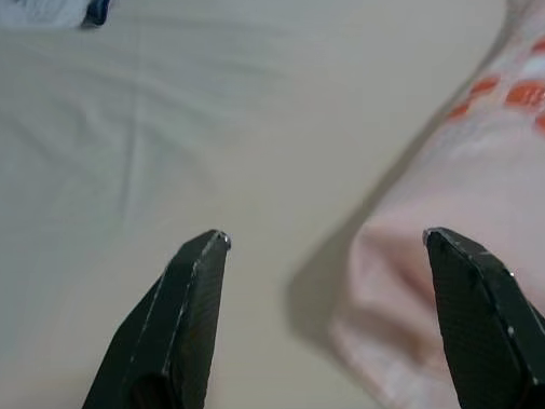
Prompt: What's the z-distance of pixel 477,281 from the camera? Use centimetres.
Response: I'd estimate 8.1 centimetres.

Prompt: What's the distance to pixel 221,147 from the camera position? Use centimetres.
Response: 51.8 centimetres from the camera.

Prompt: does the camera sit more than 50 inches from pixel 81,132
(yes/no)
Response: no

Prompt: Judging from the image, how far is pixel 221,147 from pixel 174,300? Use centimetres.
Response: Roughly 44.8 centimetres in a straight line.

